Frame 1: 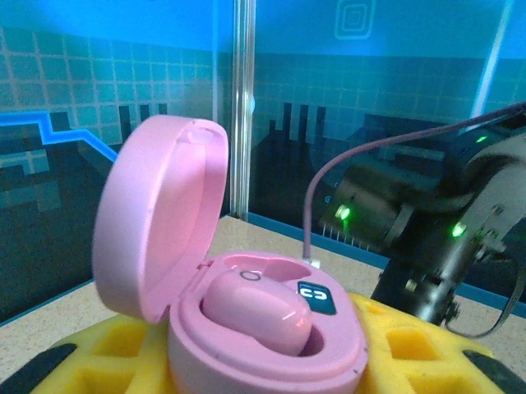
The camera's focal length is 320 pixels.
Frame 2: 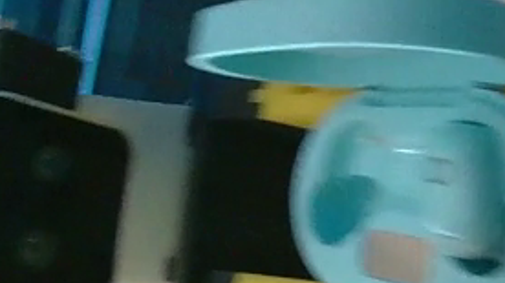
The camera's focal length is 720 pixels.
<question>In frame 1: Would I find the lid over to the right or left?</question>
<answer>left</answer>
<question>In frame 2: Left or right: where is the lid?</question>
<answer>right</answer>
